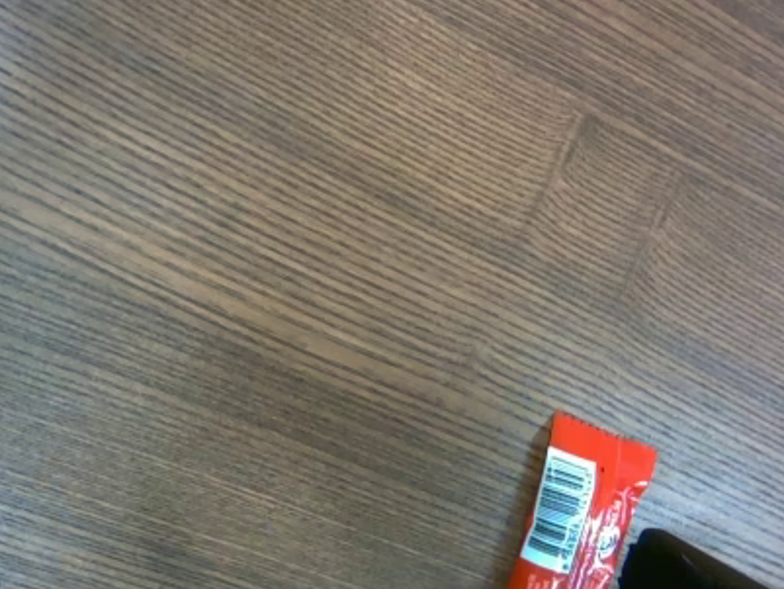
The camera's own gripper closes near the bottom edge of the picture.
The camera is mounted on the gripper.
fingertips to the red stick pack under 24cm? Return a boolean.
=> True
